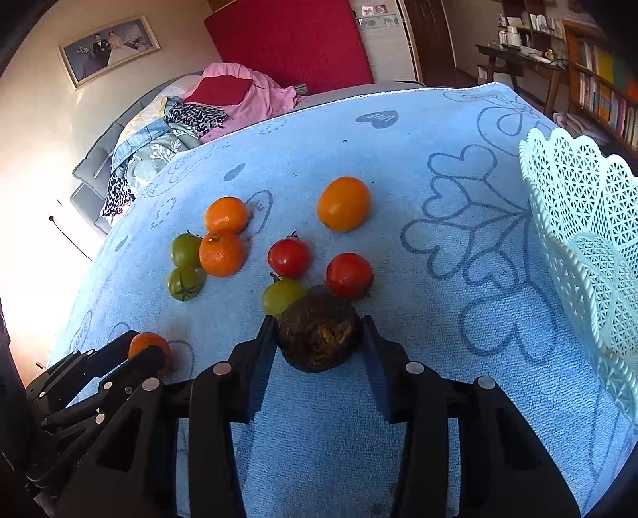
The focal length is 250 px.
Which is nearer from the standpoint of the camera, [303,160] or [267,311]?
[267,311]

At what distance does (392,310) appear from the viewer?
5.17 inches

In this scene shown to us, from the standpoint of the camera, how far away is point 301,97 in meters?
1.878

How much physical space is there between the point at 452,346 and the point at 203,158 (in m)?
0.479

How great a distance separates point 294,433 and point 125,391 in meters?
0.102

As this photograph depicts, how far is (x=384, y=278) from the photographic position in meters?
0.146

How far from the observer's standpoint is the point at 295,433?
105mm

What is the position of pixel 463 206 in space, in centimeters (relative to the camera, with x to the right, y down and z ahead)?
(11.0, -4.1, 15.6)

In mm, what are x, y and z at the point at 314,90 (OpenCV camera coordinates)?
(-27, -2035, 2416)

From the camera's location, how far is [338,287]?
0.134 metres

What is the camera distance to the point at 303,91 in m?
2.387

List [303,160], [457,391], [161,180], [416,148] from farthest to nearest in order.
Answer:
[161,180] > [303,160] > [416,148] > [457,391]

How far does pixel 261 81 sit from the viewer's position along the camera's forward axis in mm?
1576

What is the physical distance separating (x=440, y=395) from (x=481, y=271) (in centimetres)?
9.3

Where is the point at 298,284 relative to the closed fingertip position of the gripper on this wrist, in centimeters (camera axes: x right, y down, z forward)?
(-1.2, -2.3, 1.1)

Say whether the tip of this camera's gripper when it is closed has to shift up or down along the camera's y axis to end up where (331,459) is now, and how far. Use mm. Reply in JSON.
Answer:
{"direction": "down", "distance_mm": 61}

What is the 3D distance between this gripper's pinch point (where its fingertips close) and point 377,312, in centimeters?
3.4

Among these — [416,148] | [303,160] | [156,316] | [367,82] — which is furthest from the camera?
[367,82]

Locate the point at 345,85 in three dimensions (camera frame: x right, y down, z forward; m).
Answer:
(0.336, -2.053, 2.309)

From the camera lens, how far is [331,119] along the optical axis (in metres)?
0.341

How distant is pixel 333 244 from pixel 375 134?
175 mm

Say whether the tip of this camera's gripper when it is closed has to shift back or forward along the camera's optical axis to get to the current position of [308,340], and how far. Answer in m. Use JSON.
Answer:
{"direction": "back", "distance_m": 0.025}

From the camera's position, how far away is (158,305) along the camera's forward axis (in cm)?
19.8

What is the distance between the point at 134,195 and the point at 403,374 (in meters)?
1.203

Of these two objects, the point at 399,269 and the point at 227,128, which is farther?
the point at 227,128

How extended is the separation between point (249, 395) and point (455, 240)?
5.77 inches

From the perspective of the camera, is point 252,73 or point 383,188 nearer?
point 383,188
